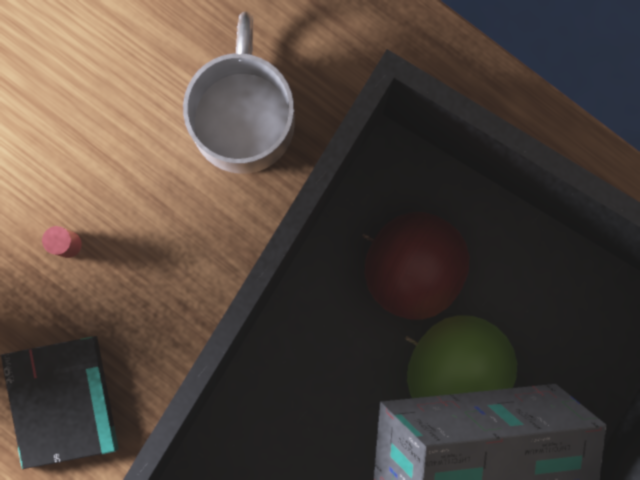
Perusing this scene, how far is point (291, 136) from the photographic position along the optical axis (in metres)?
1.482

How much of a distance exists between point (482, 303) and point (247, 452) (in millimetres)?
209

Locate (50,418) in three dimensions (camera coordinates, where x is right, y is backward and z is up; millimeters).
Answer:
(-199, -1462, -132)

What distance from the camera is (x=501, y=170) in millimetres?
1407

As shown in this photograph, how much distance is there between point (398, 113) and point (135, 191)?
0.698ft

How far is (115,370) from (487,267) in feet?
0.955

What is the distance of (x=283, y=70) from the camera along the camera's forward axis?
1502mm

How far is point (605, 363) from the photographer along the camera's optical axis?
1.489m

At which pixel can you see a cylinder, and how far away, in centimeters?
(61, 242), 142.7 centimeters

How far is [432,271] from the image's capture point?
4.640 feet

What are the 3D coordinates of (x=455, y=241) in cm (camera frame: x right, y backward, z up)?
(9.8, -143.0, -0.1)

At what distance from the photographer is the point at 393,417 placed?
1.309m

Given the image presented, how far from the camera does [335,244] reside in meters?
1.493

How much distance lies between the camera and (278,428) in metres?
1.486

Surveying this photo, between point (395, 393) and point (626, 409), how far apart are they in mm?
174

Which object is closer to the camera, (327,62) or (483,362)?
(483,362)

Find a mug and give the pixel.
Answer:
(240, 108)
